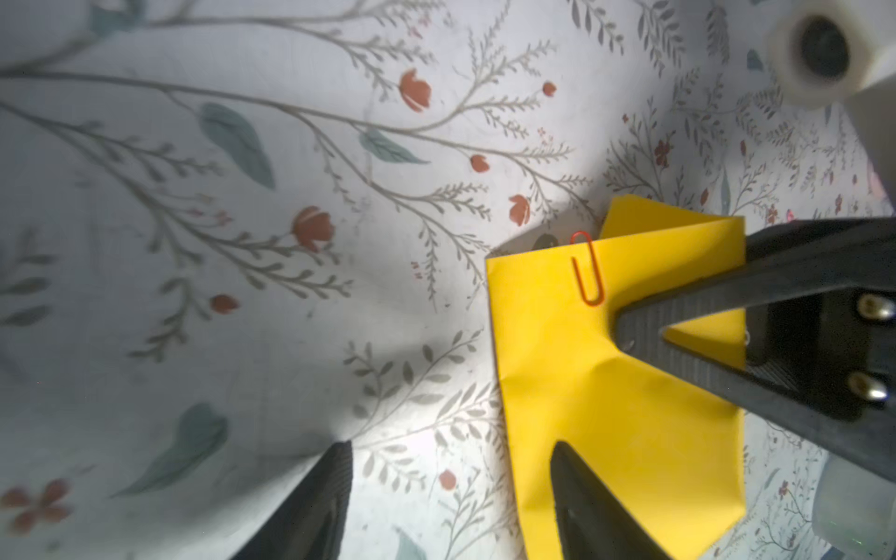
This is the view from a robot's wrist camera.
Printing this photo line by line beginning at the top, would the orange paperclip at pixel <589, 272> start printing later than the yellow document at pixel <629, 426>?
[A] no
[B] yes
[A]
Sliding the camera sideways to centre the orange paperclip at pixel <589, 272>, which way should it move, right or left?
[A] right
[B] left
[A]
